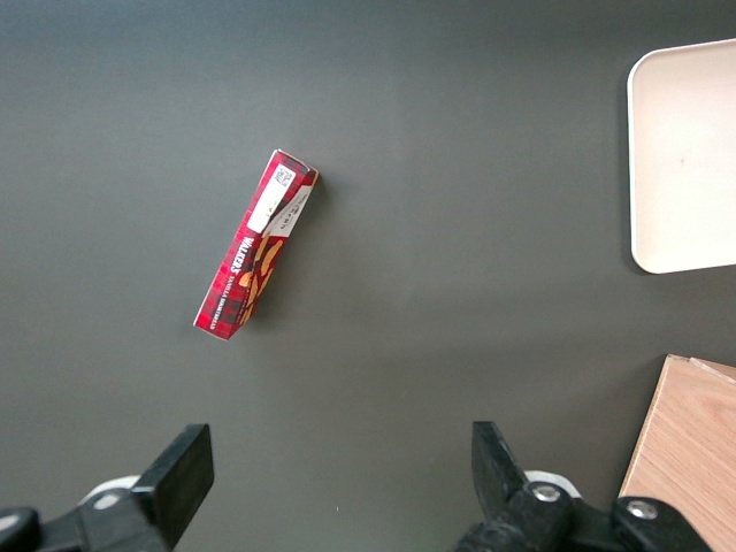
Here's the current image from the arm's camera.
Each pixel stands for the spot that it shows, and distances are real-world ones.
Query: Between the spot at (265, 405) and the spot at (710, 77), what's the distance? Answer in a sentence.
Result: Measured in 3D, the distance from the spot at (265, 405) to the spot at (710, 77) is 68.9 cm.
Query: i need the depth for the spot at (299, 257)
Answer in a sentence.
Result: The spot at (299, 257) lies at roughly 57.3 cm from the camera.
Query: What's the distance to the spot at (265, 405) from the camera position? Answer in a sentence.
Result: The distance between the lens and the spot at (265, 405) is 60.5 cm.
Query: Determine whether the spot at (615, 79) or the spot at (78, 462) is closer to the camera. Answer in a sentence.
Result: Between the spot at (615, 79) and the spot at (78, 462), the lens is nearest to the spot at (615, 79).
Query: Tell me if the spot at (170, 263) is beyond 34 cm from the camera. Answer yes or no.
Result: Yes.
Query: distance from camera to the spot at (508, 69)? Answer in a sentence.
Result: The estimated depth of the spot at (508, 69) from the camera is 53.2 cm.
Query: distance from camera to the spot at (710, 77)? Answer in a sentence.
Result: The depth of the spot at (710, 77) is 53.0 cm.
